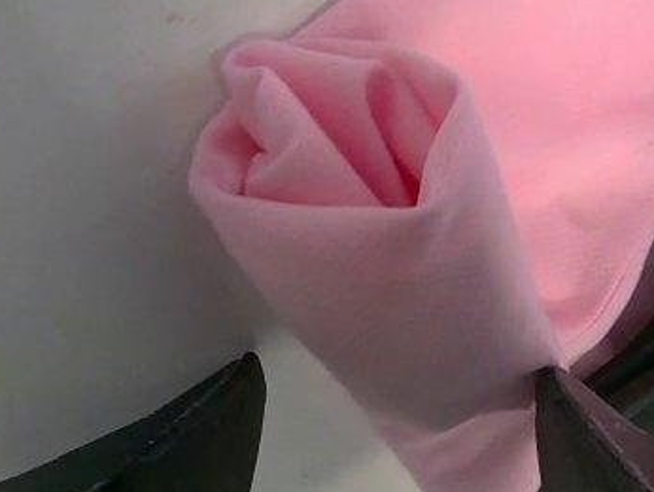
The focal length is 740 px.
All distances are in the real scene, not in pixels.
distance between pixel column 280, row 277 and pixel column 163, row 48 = 1.6 inches
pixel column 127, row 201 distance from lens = 5.1 inches
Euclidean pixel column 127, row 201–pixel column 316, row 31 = 1.7 inches
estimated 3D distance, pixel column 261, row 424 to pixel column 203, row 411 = 1.4 inches
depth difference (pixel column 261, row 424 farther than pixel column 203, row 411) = 1.4 inches
